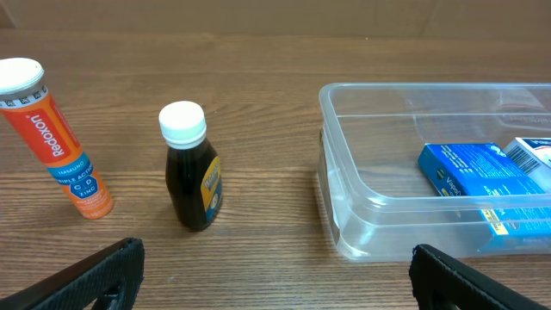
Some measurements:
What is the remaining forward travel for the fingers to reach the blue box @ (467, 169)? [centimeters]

16.6 centimeters

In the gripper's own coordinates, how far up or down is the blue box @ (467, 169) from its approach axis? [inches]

Down by 2.3 inches

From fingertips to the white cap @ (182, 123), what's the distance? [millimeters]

117 millimeters

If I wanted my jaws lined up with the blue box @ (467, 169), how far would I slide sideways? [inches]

Right by 7.3 inches

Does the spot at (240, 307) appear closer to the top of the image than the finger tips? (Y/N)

N

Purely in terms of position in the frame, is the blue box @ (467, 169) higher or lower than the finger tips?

Higher

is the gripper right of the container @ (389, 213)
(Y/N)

N

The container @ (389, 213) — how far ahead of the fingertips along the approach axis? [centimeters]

7.3 centimeters

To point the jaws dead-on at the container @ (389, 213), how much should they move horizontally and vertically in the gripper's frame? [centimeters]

Right by 7.3 centimeters, down by 4.0 centimeters

